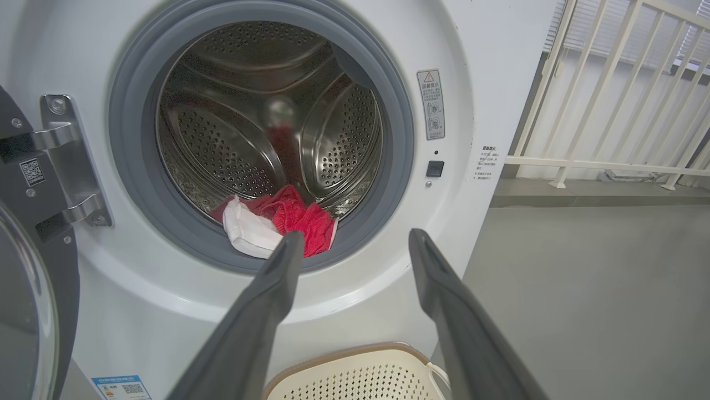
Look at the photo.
depth of the spot at pixel [556, 167]	155.5 cm
the spot at pixel [412, 137] camera range	33.1 cm
the spot at pixel [528, 29] distance to camera	28.8 cm
farther from viewpoint the spot at pixel [183, 255] vs the spot at pixel [594, 186]	the spot at pixel [594, 186]
camera depth of the spot at pixel [558, 370]	59.3 cm
